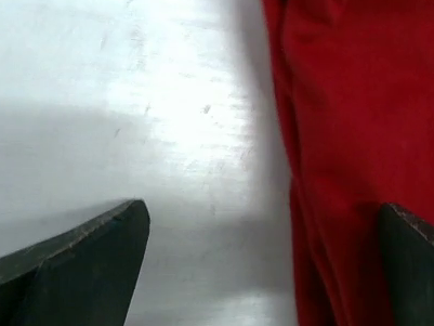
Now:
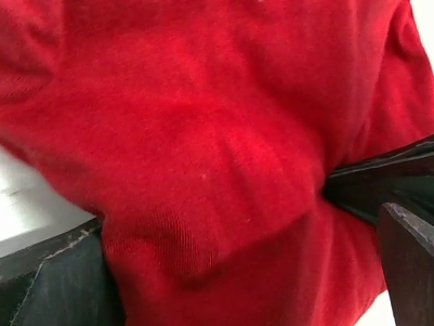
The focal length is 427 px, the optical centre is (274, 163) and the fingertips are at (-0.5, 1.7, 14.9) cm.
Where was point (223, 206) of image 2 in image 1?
[413, 175]
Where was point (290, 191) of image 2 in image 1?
out of view
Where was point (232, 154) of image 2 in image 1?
out of view
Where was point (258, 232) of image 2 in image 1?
out of view
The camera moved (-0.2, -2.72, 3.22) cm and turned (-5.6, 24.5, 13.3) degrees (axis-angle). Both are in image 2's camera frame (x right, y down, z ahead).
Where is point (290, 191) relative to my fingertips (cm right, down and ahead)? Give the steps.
Same point in image 1: out of view, so can't triangulate
Estimated depth ≈ 15.8 cm
Right of the camera = (x - centre x) * depth / focal length = (290 - 274) * 15.8 / 427 = 0.6 cm
Down from the camera = (y - centre y) * depth / focal length = (191 - 163) * 15.8 / 427 = 1.0 cm
From the fingertips = (right, down, depth) - fingertips = (0.6, 1.0, 15.8) - (-0.5, 1.7, 14.9) = (1.1, -0.7, 0.9) cm
Between the fingers? maybe
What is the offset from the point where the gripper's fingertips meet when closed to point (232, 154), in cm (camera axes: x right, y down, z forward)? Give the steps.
Same point in image 1: out of view, so can't triangulate
Estimated depth ≈ 14.2 cm
Right of the camera = (x - centre x) * depth / focal length = (232 - 274) * 14.2 / 427 = -1.4 cm
Down from the camera = (y - centre y) * depth / focal length = (154 - 163) * 14.2 / 427 = -0.3 cm
From the fingertips = (right, down, depth) - fingertips = (-1.4, -0.3, 14.2) - (-0.5, 1.7, 14.9) = (-0.9, -2.0, -0.7) cm
Between the fingers? no
